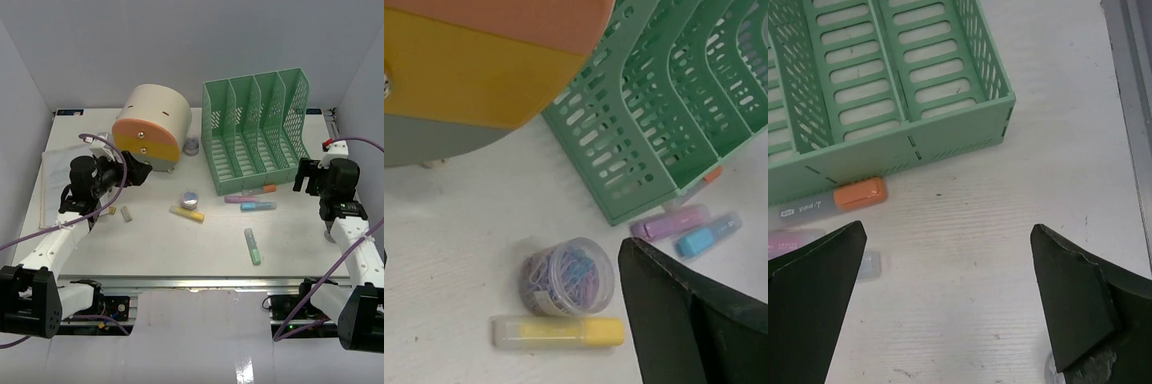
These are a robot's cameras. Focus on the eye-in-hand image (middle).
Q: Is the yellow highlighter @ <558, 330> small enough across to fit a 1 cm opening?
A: Nope
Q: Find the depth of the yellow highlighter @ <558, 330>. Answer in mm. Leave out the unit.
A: 348
